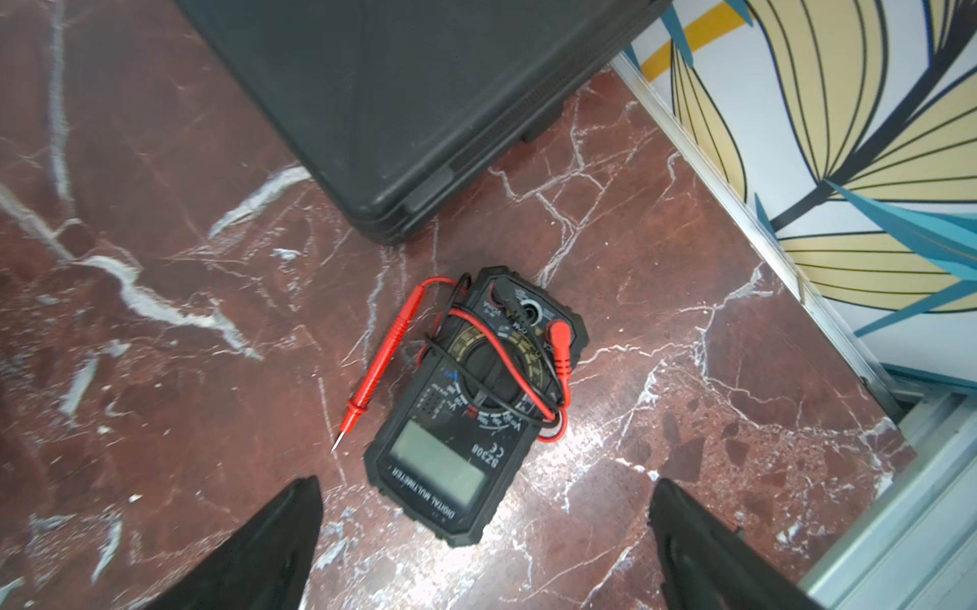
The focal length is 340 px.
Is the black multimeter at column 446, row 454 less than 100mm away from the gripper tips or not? Yes.
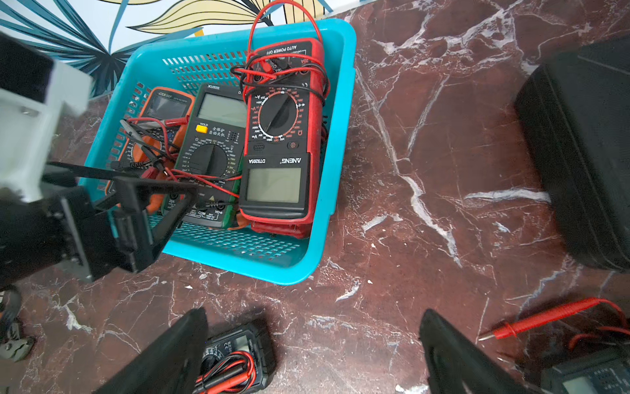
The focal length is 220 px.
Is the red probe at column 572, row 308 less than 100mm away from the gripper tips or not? No.
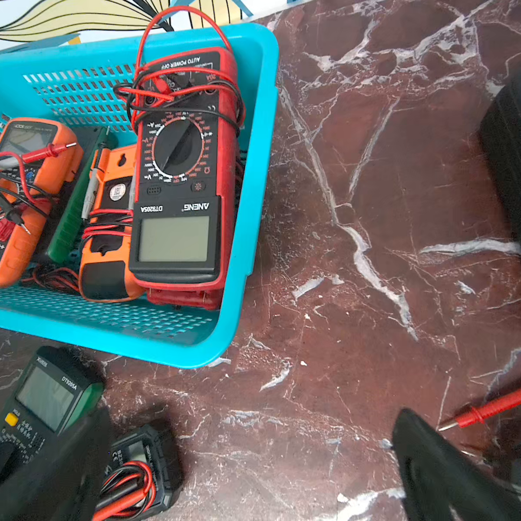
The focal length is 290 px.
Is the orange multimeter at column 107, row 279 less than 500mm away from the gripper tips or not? Yes.
